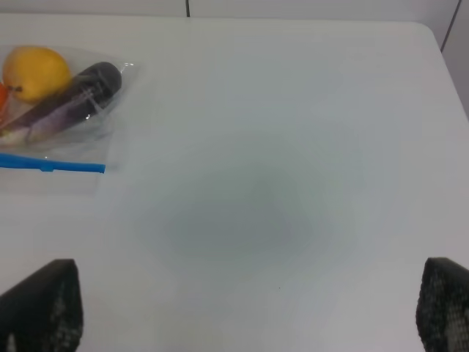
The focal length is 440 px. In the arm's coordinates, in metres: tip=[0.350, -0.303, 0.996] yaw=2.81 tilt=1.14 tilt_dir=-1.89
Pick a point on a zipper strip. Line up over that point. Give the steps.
Zipper strip: pixel (51, 166)
Where the gripper would land: below the image
Error right in the image ~ -0.175 m
Error up in the image ~ 0.241 m
Image right, in the arm's axes = (cos(yaw), sin(yaw)) = (cos(2.81), sin(2.81)) = (-0.946, 0.326)
Image up, in the arm's axes = (-sin(yaw), cos(yaw)) = (-0.326, -0.946)
Move = error right * image right + error up * image up = -0.175 * (-0.946, 0.326) + 0.241 * (-0.326, -0.946) = (0.087, -0.285) m
New position = tip + move = (0.350, -0.303) + (0.087, -0.285) = (0.437, -0.588) m
Distance to move = sqrt(0.087**2 + (-0.285)**2) = 0.298 m
Already lined up (within 0.02 m)? 0.298 >= 0.02, so no
